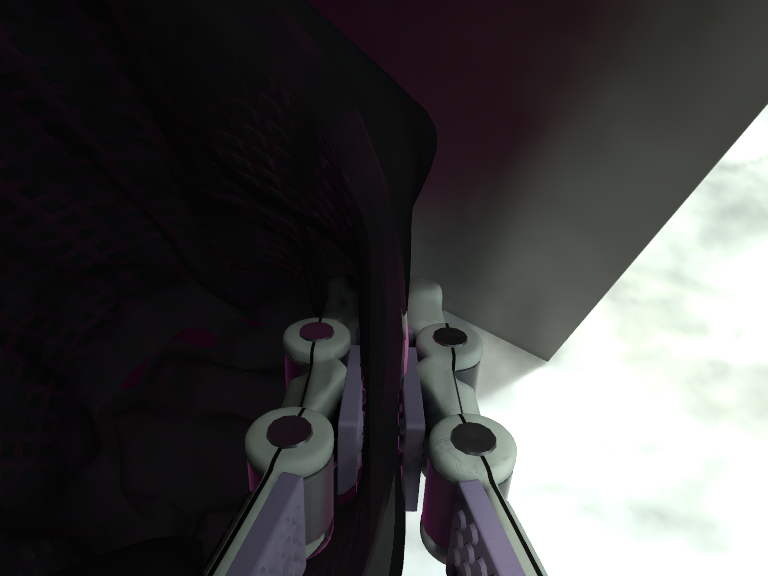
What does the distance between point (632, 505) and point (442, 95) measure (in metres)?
0.30

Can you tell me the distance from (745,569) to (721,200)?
26.3cm

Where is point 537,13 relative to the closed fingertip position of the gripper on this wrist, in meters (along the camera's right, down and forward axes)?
(0.042, -0.089, 0.009)

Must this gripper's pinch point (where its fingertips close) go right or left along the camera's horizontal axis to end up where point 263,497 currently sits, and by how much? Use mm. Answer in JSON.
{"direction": "left", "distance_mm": 17}

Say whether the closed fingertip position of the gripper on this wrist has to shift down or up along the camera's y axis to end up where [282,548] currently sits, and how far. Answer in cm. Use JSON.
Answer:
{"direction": "down", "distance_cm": 2.4}

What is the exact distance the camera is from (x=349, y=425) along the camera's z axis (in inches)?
3.81

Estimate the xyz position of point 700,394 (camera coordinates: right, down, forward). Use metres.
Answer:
(0.219, 0.074, 0.379)

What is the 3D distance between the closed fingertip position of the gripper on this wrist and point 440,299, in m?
0.02

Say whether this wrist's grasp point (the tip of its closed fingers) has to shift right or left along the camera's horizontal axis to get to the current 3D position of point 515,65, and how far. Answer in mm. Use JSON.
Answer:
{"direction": "right", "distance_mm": 41}

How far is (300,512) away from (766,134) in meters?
0.51

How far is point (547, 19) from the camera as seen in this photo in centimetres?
14.9

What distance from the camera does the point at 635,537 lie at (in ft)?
1.15

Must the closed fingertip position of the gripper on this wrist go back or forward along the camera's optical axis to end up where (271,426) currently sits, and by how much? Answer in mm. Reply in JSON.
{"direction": "back", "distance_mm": 47}

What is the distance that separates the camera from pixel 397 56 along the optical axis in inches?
7.60

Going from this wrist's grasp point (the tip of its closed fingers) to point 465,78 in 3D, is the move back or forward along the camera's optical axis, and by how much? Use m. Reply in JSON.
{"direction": "forward", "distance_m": 0.046}

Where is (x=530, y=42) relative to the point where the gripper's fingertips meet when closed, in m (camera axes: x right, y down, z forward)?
(0.043, -0.086, 0.019)

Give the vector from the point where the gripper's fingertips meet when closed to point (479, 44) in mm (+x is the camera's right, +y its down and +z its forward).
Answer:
(30, -90, 30)

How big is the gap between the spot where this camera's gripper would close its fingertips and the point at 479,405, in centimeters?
26.7

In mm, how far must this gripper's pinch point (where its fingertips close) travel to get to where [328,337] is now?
24

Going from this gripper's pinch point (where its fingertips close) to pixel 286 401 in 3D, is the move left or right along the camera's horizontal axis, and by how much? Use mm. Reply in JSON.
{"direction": "left", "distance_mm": 19}
